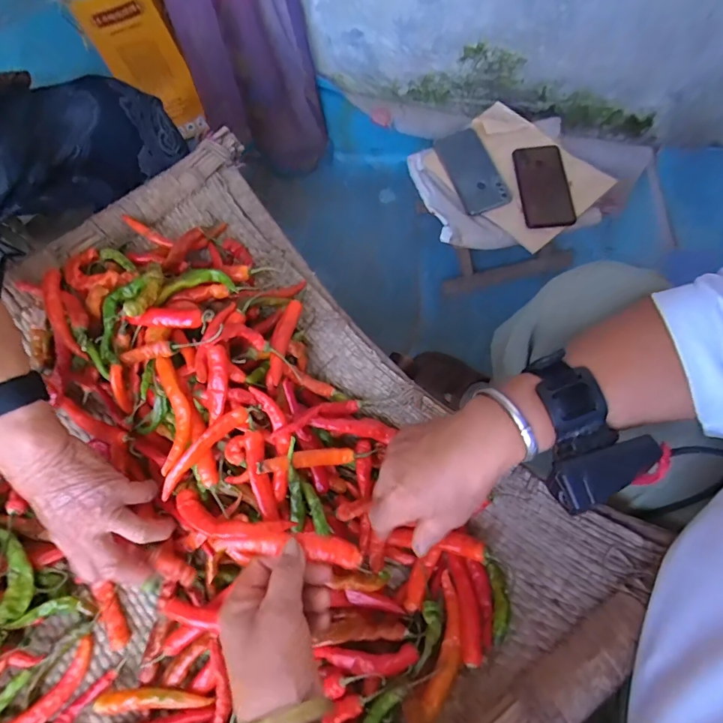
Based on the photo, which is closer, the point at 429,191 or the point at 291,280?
the point at 291,280

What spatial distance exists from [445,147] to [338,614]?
72.8 cm

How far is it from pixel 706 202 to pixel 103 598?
129.5cm

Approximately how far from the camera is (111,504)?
1.219 ft

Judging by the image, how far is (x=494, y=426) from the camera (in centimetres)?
29.5

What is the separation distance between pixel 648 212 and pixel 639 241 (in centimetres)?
6.4

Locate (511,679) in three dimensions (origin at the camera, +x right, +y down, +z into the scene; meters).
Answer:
(0.111, 0.236, 0.333)

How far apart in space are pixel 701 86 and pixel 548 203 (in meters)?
0.46

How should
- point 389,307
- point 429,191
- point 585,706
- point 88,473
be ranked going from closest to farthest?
1. point 585,706
2. point 88,473
3. point 429,191
4. point 389,307

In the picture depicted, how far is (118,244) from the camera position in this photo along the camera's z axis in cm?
49.1

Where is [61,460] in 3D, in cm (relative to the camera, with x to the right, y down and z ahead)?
(-24.1, 8.0, 36.2)

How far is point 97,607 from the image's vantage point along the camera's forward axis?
41.2cm

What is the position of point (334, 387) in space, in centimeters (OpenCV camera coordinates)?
(-2.8, 2.7, 46.9)

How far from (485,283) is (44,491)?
2.476 ft

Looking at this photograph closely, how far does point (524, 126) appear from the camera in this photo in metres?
0.79

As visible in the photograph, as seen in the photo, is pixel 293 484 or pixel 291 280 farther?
pixel 291 280

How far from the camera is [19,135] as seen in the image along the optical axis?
49.4 cm

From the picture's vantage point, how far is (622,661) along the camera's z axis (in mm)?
301

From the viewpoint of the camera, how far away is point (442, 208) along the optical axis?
2.490 ft

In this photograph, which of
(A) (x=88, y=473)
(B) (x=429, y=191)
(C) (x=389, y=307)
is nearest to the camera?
(A) (x=88, y=473)

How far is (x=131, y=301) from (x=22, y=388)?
0.352ft

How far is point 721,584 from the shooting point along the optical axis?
9.43 inches

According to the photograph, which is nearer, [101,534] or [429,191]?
[101,534]
